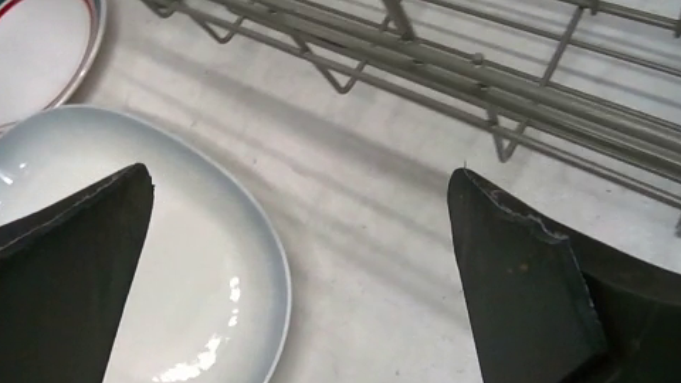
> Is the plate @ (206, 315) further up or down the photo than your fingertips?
down
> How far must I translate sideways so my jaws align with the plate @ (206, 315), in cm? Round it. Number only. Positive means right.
-7
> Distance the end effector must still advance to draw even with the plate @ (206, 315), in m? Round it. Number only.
0.05
